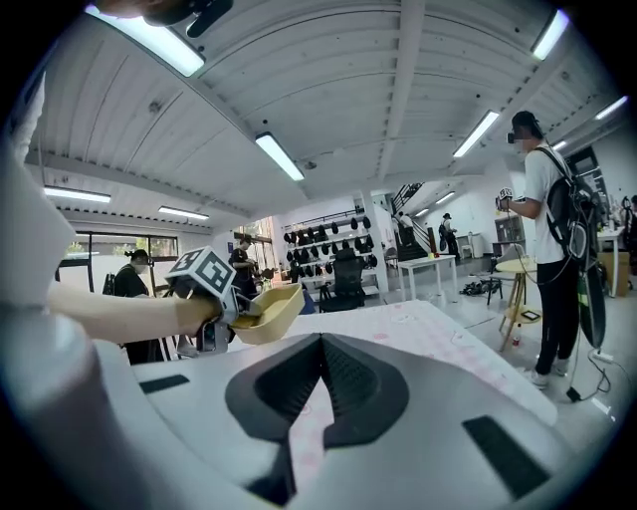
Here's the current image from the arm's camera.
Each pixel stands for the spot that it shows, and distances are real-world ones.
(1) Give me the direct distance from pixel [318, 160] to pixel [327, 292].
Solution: 2.43 metres
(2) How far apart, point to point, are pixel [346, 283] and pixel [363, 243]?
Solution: 1.27 metres
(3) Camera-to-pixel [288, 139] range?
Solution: 1.92 metres
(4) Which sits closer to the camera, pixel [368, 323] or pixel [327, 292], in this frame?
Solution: pixel [368, 323]
